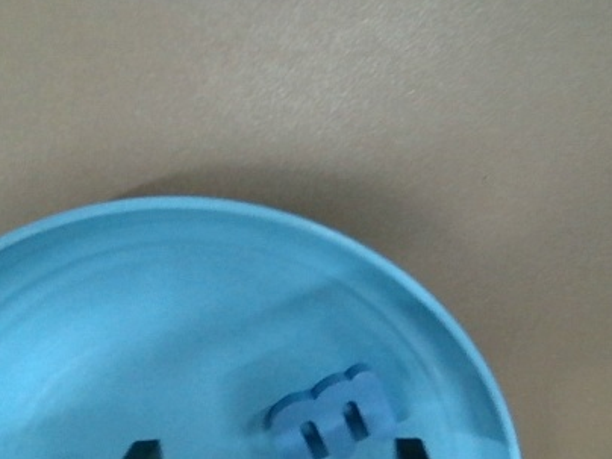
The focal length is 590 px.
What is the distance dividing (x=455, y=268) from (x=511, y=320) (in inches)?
1.00

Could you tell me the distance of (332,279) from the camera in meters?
0.17

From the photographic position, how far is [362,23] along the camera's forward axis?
0.17 metres

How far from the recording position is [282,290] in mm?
171

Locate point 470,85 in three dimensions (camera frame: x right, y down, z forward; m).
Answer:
(0.049, -0.042, 0.173)

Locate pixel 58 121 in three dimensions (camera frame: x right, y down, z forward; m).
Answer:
(-0.070, -0.030, 0.167)

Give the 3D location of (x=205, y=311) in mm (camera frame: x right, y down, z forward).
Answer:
(-30, 24, 173)

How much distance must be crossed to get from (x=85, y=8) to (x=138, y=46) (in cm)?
1.7

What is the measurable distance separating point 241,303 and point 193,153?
4.6cm

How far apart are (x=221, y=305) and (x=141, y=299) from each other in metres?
0.02

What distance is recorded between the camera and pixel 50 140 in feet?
0.55

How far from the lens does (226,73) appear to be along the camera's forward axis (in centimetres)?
16.8

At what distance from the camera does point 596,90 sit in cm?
17.6

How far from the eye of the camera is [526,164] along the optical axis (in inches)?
6.99

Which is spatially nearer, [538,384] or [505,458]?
[505,458]

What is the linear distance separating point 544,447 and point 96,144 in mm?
171

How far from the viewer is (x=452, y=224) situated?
0.18 m

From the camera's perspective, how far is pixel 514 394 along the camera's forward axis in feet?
0.61

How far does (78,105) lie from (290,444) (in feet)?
0.38
